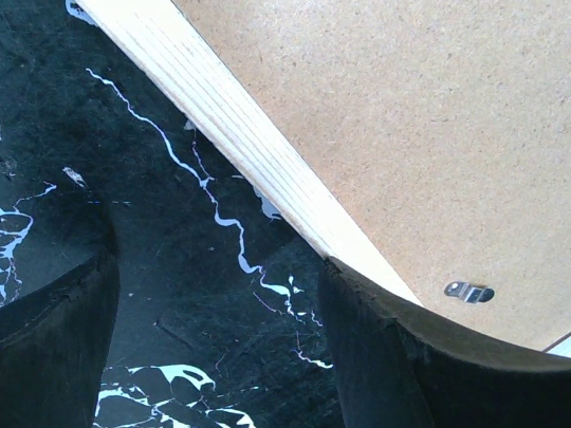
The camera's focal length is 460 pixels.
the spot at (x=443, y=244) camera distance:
0.183 meters
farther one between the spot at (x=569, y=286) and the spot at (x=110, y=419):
the spot at (x=569, y=286)
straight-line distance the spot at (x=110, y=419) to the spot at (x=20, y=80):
0.144 meters
